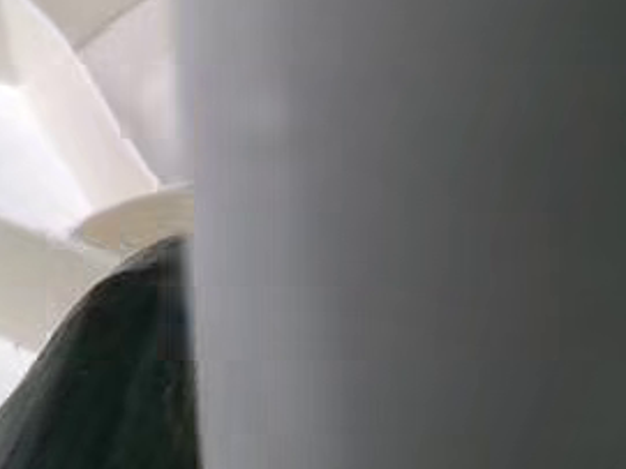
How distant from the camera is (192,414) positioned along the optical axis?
6.5 centimetres

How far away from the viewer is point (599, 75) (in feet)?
0.161

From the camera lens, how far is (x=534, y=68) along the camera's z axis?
0.050 meters

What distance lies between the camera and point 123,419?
0.064 metres

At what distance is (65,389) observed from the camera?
0.066m

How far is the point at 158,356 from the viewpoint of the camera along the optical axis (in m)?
0.067

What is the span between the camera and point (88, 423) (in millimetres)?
64

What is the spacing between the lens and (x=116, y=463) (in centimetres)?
6.2
